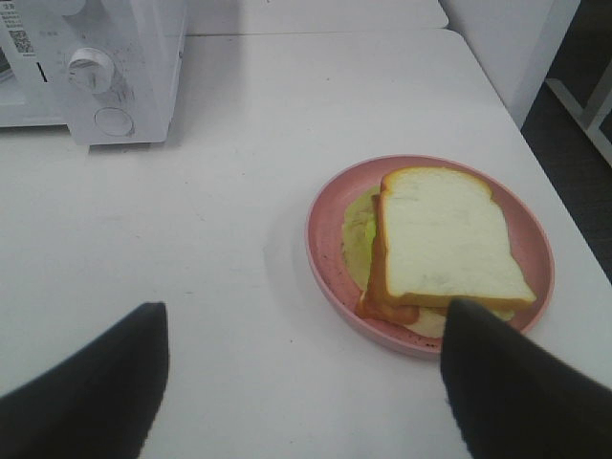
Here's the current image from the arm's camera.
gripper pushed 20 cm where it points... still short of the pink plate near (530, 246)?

Yes

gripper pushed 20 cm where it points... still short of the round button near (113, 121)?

Yes

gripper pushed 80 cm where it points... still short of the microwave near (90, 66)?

No

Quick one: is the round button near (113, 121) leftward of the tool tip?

Yes

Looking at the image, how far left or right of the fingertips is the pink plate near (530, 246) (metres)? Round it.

0.20 m to the right.

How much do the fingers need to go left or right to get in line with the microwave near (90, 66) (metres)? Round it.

It comes to 0.18 m to the left.

